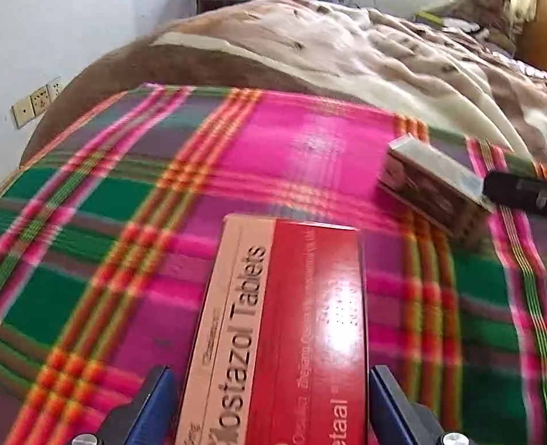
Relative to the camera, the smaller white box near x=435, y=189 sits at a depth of 0.181 m.
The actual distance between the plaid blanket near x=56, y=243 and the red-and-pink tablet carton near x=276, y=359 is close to 0.132 m.
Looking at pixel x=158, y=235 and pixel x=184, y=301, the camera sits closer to pixel x=184, y=301.
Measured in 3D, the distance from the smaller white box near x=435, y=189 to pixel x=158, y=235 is 0.148 m.
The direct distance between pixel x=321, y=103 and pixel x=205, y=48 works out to 0.254 m.
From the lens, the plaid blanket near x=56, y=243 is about 0.161 m away.
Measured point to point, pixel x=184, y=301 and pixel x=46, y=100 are 1.264 m apart.
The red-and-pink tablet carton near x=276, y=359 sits 0.104 m from the camera.
